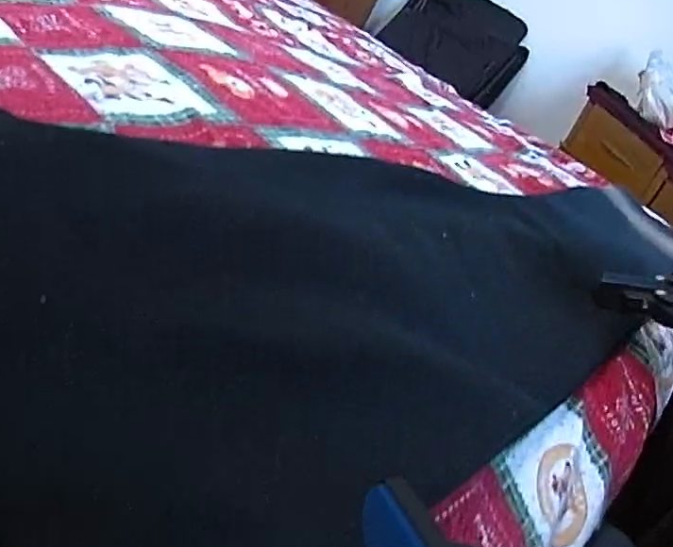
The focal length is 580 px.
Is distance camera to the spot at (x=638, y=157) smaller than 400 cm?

yes

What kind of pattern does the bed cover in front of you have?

Patchwork-like checks with pictures

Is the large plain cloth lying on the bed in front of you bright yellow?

No, the large plain cloth is black.

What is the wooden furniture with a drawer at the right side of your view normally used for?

Storing things

